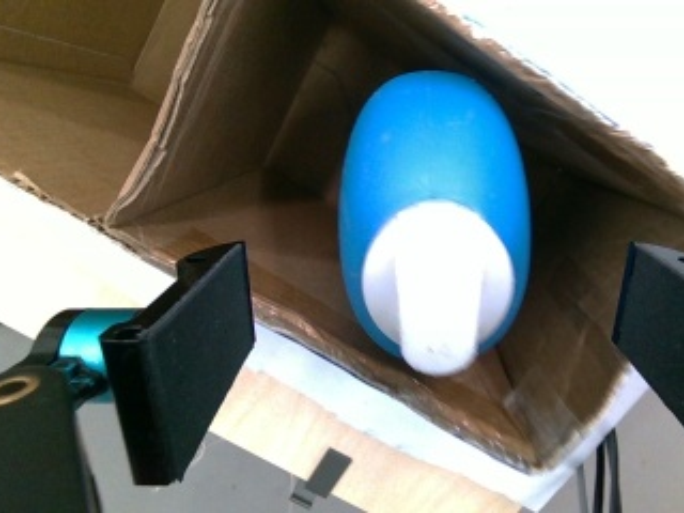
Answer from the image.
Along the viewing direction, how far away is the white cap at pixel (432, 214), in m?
Somewhere near 0.097m.

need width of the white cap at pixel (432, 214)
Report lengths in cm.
The white cap at pixel (432, 214): about 3.3cm.

